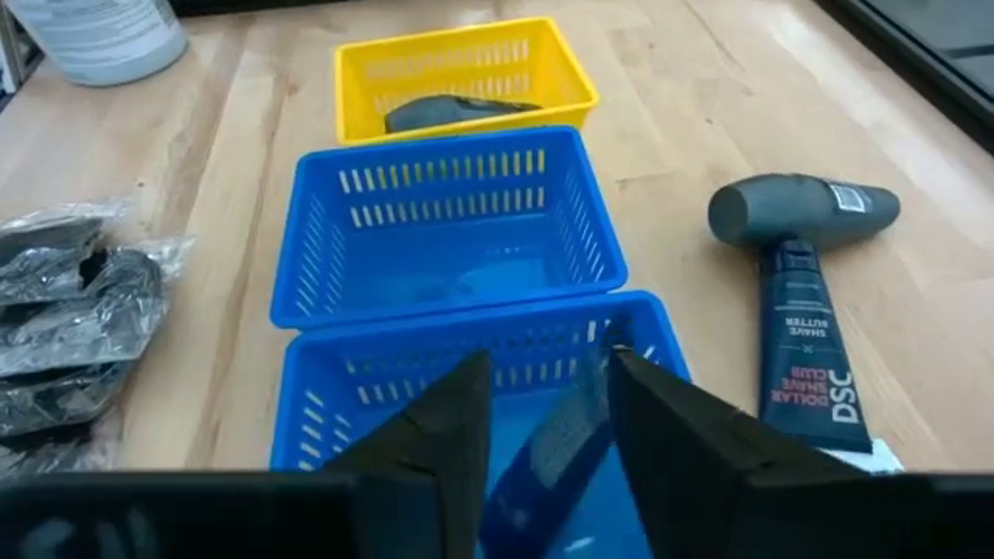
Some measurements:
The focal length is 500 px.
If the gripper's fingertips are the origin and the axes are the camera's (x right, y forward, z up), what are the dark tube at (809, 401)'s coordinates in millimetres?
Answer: (130, 115, -35)
